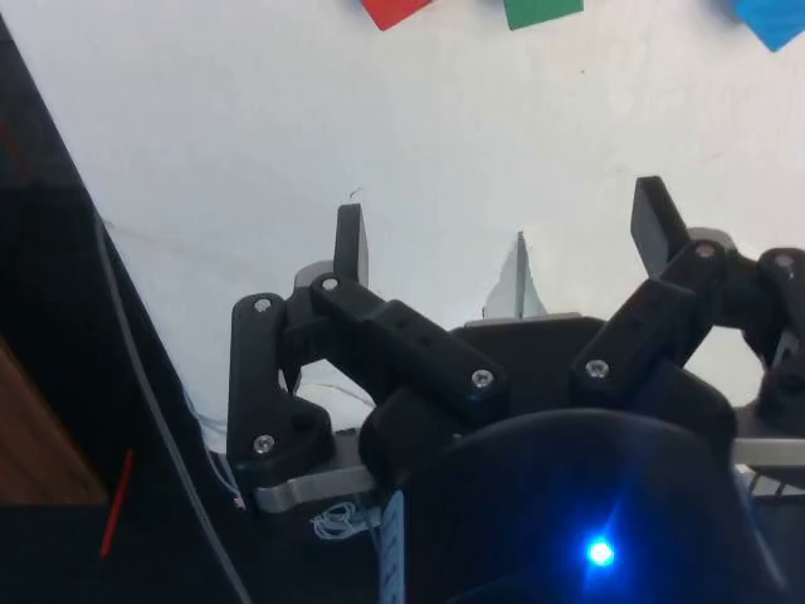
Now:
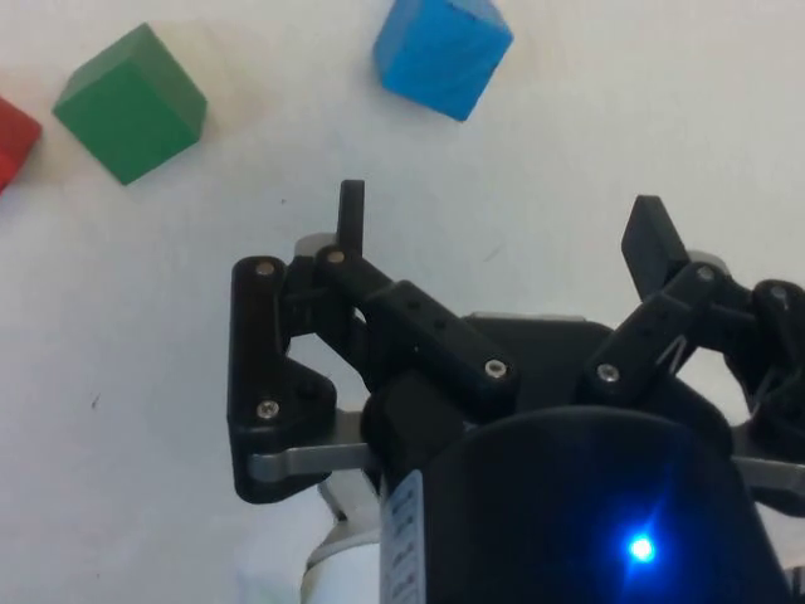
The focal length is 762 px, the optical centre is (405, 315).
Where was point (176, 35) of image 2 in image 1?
out of view
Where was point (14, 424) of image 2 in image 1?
[284, 193]
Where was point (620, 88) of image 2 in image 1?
out of view
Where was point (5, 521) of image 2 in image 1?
[229, 270]
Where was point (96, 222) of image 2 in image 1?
[439, 48]
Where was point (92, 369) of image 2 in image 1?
[367, 165]
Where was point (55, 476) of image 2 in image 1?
[290, 244]
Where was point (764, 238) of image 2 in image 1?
out of view
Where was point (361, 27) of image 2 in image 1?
out of view
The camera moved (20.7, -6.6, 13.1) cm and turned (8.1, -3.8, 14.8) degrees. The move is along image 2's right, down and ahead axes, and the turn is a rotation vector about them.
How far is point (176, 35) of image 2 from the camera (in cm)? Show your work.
Same point in image 1: out of view, so can't triangulate
Depth: about 39.9 cm
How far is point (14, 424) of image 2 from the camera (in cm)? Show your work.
Same point in image 1: (284, 193)
Lens distortion: small
Without the rotation = (284, 193) rotated by (-8.1, 3.8, -14.8) degrees = (323, 329)
Parallax in x = 323 - 14 = 309 px
Pixels from centre = 323 - 405 = -82 px
Depth = (focal length * move right - pixels from centre * move ahead) / parallax = (762 * 20.7 - (-82) * 13.1) / 309 = (15773.4 - (-1074.2)) / 309 = 16847.6 / 309 = 54.5 cm
